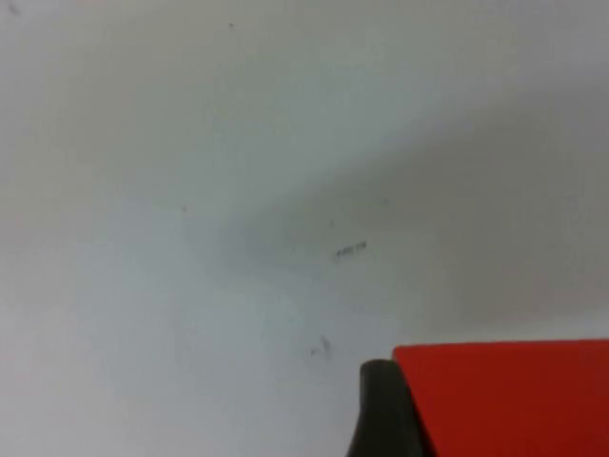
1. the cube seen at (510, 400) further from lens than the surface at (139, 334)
No.
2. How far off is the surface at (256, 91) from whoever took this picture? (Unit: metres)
The distance from the camera to the surface at (256, 91) is 0.175 m.
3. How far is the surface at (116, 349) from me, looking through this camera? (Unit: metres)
The surface at (116, 349) lies at roughly 0.188 m from the camera.
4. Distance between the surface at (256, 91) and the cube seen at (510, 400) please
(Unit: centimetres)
The vector from the surface at (256, 91) to the cube seen at (510, 400) has a length of 11.6 cm.
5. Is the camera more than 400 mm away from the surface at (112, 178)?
No.
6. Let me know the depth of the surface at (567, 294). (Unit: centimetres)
Along the camera's viewing axis, the surface at (567, 294) is 20.2 cm out.
